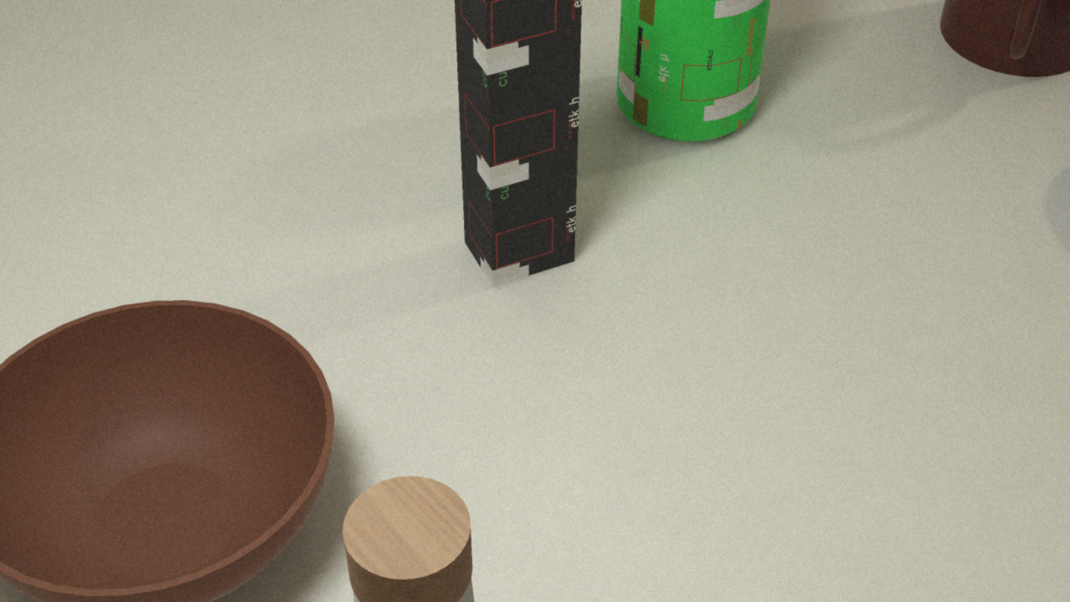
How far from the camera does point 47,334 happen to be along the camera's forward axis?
62.6 cm

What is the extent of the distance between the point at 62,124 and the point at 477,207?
270mm

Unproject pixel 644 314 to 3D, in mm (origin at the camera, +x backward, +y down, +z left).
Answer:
(-720, 7, -54)

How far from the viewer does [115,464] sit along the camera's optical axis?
2.115 feet

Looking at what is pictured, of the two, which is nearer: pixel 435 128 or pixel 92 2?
pixel 435 128

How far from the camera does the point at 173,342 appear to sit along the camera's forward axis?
2.129 feet

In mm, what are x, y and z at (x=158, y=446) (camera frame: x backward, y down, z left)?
(-652, 65, 168)

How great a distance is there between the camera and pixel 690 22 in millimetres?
756

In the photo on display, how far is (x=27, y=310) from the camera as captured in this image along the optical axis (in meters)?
0.721

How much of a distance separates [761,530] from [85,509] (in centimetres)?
29.1

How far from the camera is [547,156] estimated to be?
0.690 metres

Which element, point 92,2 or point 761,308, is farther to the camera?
point 92,2

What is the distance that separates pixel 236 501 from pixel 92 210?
0.223 meters

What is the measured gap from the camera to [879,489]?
643 millimetres

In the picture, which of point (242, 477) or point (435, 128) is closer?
point (242, 477)

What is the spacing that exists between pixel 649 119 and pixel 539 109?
15.4 centimetres

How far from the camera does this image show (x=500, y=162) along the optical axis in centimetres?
68.0

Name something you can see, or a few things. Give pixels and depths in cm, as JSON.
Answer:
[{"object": "bowl", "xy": [157, 453], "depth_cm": 65.0}]
